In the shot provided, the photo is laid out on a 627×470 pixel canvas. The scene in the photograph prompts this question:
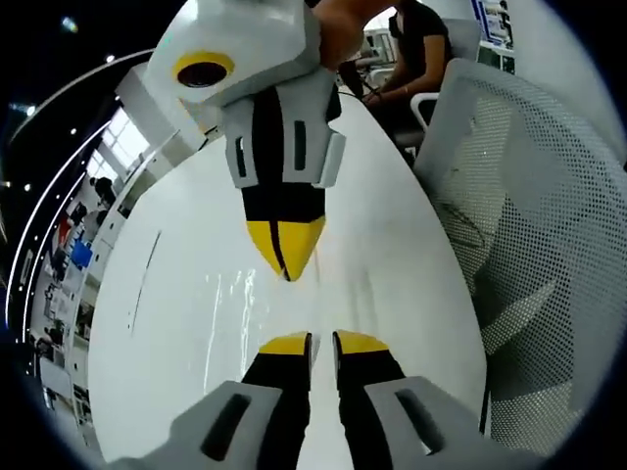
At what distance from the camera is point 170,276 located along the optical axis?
312 millimetres

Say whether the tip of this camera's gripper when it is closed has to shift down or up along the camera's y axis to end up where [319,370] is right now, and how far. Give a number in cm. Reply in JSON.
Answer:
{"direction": "down", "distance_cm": 7.2}

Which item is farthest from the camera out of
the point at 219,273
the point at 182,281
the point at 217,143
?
the point at 217,143

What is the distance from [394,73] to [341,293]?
998mm

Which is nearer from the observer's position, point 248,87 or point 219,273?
point 248,87

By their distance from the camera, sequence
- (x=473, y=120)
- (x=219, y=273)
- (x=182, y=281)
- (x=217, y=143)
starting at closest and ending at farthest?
1. (x=473, y=120)
2. (x=219, y=273)
3. (x=182, y=281)
4. (x=217, y=143)

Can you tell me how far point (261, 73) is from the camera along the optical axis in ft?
0.245

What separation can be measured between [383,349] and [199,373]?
0.246 m

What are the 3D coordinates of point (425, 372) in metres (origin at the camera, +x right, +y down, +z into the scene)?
(0.089, 0.114, 0.127)

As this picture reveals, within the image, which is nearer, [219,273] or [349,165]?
[219,273]

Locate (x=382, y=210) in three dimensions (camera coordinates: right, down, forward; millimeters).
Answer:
(75, -30, 236)

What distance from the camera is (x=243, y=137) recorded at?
0.115 m

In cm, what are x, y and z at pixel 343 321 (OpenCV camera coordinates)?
(2.3, 8.0, 18.0)

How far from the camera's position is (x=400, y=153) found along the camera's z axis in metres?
0.282

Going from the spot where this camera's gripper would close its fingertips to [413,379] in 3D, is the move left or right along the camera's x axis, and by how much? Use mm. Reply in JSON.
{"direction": "right", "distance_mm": 36}

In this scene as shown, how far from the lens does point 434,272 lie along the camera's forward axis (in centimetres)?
17.4

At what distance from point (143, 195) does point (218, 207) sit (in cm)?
91.5

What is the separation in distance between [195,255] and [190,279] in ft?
0.158

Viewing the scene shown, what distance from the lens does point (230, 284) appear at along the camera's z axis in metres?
0.252

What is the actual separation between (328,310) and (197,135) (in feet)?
14.251

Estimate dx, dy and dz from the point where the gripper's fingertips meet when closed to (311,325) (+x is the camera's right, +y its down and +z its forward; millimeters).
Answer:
(-5, 37, 64)

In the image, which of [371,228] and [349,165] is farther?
[349,165]

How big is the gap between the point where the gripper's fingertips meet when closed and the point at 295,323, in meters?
0.083

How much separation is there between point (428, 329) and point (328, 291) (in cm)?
10.5

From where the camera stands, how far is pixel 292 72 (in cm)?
7.9

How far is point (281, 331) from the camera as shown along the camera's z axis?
194 mm

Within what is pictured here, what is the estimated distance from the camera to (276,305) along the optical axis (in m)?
0.213
